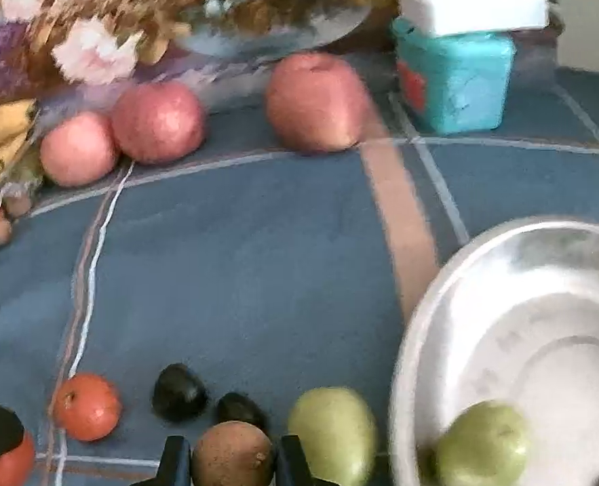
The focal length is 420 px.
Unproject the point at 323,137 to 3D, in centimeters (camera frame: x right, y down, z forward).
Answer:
(1.9, -7.5, 28.6)

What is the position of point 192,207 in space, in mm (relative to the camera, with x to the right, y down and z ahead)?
(-73, -26, 284)

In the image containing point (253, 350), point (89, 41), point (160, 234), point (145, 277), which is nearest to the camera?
point (253, 350)

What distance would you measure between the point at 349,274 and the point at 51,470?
0.648 ft

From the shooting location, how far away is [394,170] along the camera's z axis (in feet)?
0.922

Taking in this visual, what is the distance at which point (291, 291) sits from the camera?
22.6 centimetres

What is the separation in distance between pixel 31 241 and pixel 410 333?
297mm

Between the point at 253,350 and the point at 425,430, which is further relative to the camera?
the point at 253,350

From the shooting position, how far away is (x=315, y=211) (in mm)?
263

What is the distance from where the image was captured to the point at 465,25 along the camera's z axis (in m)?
0.251

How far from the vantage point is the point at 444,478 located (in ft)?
0.454

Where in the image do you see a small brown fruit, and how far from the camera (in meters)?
[234, 464], 0.098 meters

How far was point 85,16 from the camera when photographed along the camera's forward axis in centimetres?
29.6

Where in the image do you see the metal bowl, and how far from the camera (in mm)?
(502,255), 202 mm

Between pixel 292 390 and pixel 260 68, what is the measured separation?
0.280 m

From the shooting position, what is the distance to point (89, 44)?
31.4 cm

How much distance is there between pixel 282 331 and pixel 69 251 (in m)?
0.179

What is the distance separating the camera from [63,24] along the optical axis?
0.971 ft

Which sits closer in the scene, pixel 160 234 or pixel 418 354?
pixel 418 354
